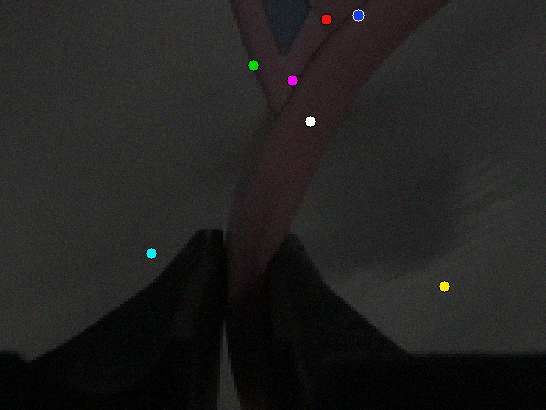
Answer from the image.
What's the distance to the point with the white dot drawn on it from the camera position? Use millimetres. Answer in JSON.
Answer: {"answer_mm": 121}
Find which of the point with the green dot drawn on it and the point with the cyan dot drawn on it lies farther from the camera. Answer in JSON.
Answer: {"answer": "point with the cyan dot drawn on it"}
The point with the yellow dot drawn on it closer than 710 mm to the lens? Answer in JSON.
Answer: {"answer": true}
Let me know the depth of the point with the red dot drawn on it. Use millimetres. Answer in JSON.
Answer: {"answer_mm": 119}
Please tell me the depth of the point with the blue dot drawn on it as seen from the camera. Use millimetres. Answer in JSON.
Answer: {"answer_mm": 118}
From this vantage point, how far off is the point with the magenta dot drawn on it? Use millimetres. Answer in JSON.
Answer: {"answer_mm": 120}
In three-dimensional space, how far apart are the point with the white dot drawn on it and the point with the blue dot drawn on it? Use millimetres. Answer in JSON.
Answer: {"answer_mm": 21}
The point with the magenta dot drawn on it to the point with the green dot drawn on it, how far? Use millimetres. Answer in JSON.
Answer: {"answer_mm": 8}
